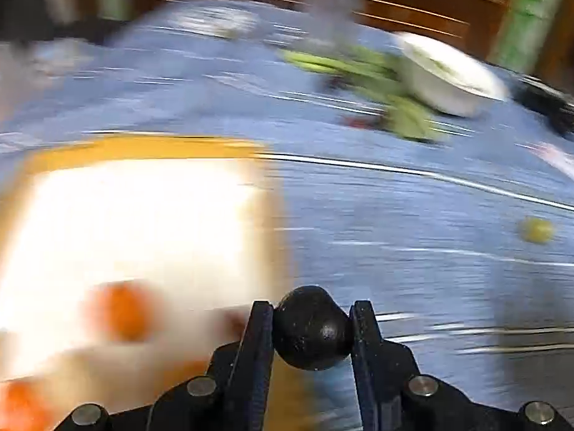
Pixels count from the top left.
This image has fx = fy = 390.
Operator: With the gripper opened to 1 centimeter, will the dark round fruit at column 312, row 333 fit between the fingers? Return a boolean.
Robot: False
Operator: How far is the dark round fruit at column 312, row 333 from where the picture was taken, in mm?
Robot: 113
